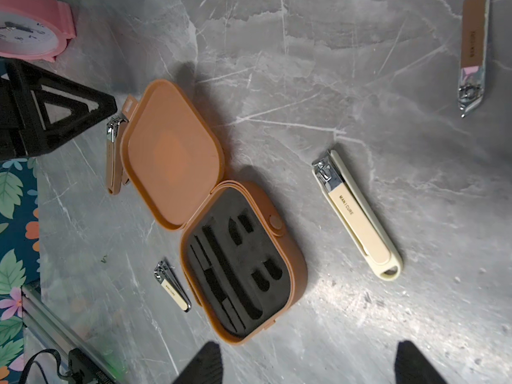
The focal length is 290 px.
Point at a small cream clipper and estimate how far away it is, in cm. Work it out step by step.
Location: (344, 197)
Edge pixels: (344, 225), (371, 209)
Apparent span = √((371 - 344)² + (225 - 209)²) = 31 px
Real span ≈ 1.9 cm
Distance from the camera = focal length · real span / apparent span = 290 · 1.9 / 31 = 17.8 cm
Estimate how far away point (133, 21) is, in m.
0.30
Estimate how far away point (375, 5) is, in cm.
17.5
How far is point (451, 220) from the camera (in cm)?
16.3
